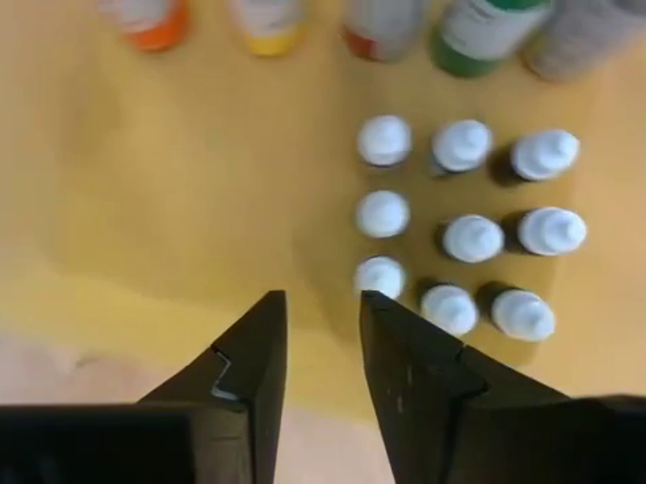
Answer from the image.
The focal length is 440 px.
Question: Along the approach vector, what's the offset from the TCP to the white-capped bottle at x=463, y=140?
Answer: 59 mm

Question: left or right of the jaws: the white-capped bottle at x=463, y=140
Answer: Right

Question: how much the gripper must go left-right, up-down and front-back for touching the white cap at x=524, y=317?
Answer: 71 mm to the right, 22 mm down and 37 mm forward

Question: In the eye-in-hand camera, how far vertically is the white-capped bottle at x=463, y=140 from the gripper's approach line?
Answer: 36 mm up

